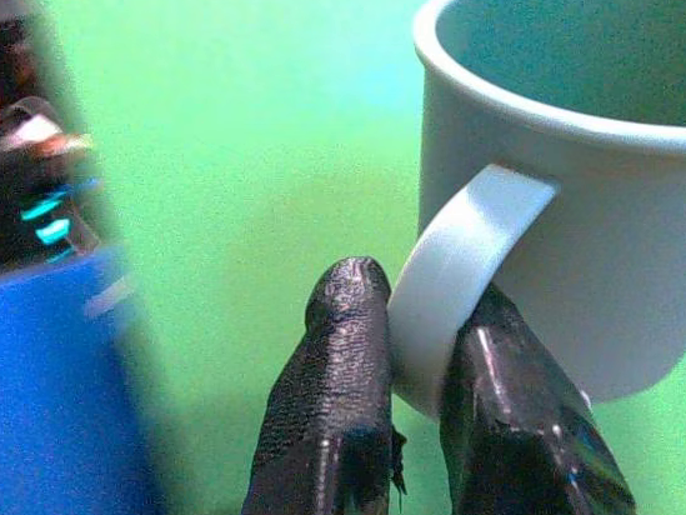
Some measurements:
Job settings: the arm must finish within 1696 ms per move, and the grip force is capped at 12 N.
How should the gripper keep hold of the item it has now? Pinch the handle firmly and keep it level.
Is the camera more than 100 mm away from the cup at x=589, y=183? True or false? False.
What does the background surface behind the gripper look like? It is a plain, bright green surface, with a blurry blue area off to the left.
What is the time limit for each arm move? Each arm move must finish within 1696 ms.
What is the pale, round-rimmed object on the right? A mug
